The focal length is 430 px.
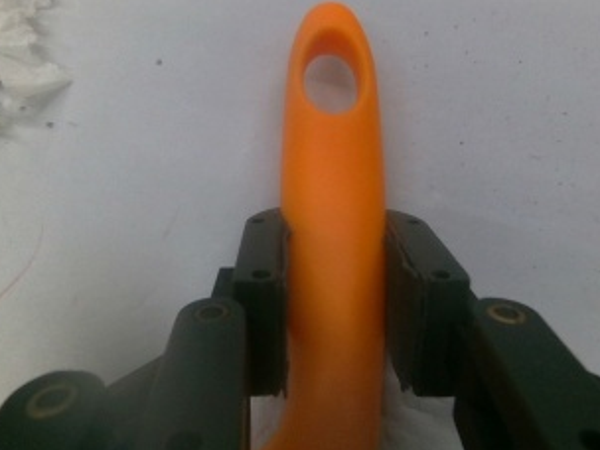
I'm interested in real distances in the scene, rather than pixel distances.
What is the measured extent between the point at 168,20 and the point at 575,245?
0.134 meters

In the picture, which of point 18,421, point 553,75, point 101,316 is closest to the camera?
point 18,421

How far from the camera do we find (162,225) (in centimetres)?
11.3

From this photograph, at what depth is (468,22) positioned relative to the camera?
13.3 centimetres

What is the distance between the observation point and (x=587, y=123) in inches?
4.85

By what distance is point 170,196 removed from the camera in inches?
4.53

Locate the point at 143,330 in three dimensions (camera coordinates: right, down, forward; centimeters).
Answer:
(-3.9, 2.6, 10.5)

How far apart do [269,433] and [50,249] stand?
7.4 centimetres

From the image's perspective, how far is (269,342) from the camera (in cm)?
6.8

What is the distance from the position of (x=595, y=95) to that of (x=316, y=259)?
105 millimetres

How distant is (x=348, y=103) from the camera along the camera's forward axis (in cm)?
12.4

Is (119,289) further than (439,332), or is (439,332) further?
(119,289)

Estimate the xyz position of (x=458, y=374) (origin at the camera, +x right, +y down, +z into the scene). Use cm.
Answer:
(2.5, 2.3, 6.7)

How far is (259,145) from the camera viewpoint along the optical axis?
12.0 cm

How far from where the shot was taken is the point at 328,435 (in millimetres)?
73

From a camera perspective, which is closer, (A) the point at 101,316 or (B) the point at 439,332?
(B) the point at 439,332

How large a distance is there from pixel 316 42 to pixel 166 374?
0.078 metres

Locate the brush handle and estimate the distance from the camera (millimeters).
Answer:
[330, 241], 80 millimeters
